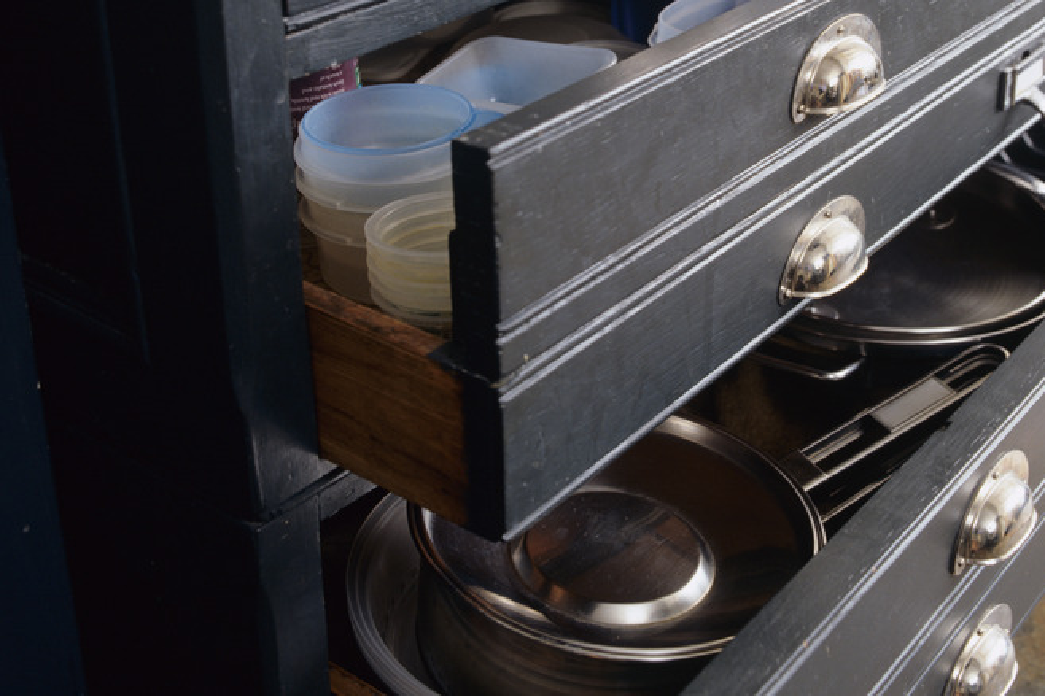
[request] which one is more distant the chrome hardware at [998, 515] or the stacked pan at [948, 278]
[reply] That would be the stacked pan.
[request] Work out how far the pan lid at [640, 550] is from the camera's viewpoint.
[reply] The depth is 4.0 ft.
